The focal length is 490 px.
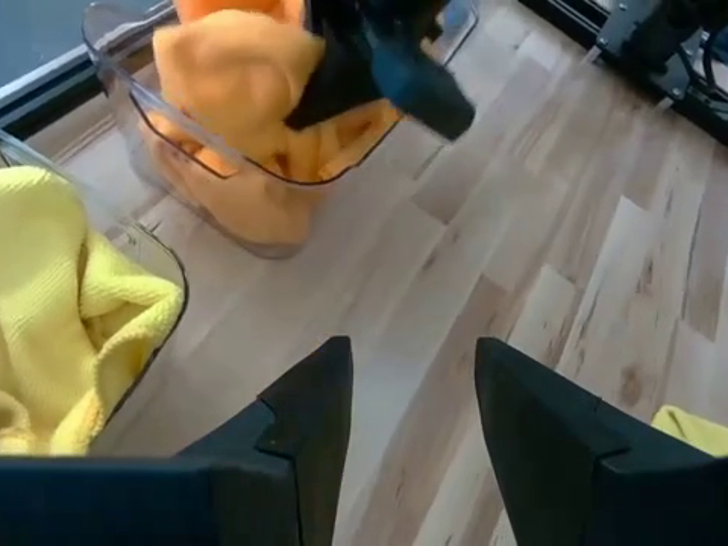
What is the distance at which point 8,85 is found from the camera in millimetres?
344

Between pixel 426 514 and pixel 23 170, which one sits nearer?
pixel 23 170

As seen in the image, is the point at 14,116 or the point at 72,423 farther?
the point at 14,116

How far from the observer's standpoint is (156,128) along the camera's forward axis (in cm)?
29.2

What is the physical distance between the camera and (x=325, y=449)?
0.240 ft

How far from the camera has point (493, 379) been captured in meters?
0.092

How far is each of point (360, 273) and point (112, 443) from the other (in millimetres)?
193

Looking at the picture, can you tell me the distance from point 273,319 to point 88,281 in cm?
13.1

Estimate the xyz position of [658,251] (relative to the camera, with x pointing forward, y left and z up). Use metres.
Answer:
(0.482, -0.296, 0.022)

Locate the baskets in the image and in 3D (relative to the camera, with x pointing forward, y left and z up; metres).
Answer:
[176,128], at (0.287, 0.108, 0.084)

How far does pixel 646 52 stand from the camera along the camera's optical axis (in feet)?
1.915

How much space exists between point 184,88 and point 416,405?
246 millimetres

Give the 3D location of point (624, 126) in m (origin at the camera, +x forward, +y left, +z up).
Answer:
(0.563, -0.303, 0.171)

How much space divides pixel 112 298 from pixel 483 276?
27.9 cm

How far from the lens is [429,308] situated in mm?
375

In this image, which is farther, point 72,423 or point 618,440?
point 72,423

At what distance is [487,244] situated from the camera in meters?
0.420

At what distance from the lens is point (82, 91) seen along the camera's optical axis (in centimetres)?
36.7
